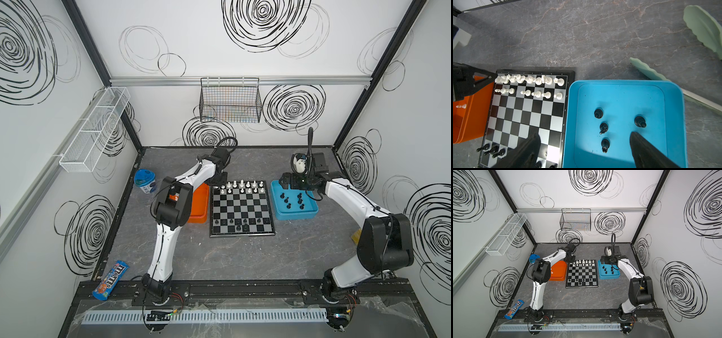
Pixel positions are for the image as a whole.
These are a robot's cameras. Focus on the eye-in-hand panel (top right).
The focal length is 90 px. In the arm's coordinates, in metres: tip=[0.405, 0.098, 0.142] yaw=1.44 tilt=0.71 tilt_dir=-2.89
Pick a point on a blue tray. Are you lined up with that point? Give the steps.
Blue tray: at (620, 93)
Going straight down, the gripper lands at: (599, 118)
Gap right in the image ≈ 0.046 m
Gap up in the image ≈ 0.050 m
Image right, in the arm's axes = (cos(yaw), sin(yaw)) = (cos(1.44), sin(1.44)) = (0.130, 0.991)
Image up, in the arm's axes = (-sin(yaw), cos(yaw)) = (-0.991, 0.130)
Move = gap right × image right + gap up × image up = 0.046 × (0.130, 0.991) + 0.050 × (-0.991, 0.130) = (-0.044, 0.052) m
Goal = tip + move = (0.405, 0.098) + (-0.044, 0.052) = (0.361, 0.150) m
Distance to move = √((-0.044)² + 0.052²) = 0.068 m
Lined up (within 0.02 m)? 0.068 ≥ 0.02, so no
